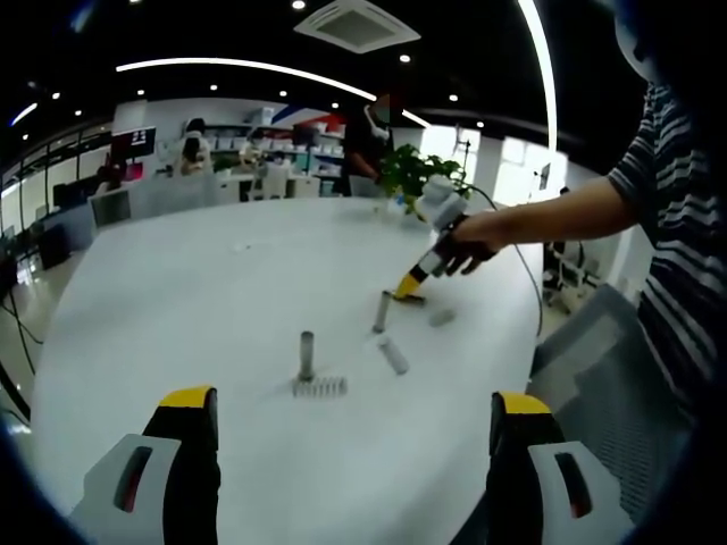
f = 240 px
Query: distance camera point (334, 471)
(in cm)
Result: 14.4 cm
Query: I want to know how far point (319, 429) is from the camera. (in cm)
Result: 17.8 cm
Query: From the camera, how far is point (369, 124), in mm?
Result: 1244 mm
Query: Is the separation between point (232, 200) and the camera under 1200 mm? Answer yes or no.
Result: No
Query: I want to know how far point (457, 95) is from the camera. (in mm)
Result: 3197 mm
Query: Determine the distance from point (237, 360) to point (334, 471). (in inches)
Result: 6.1 in
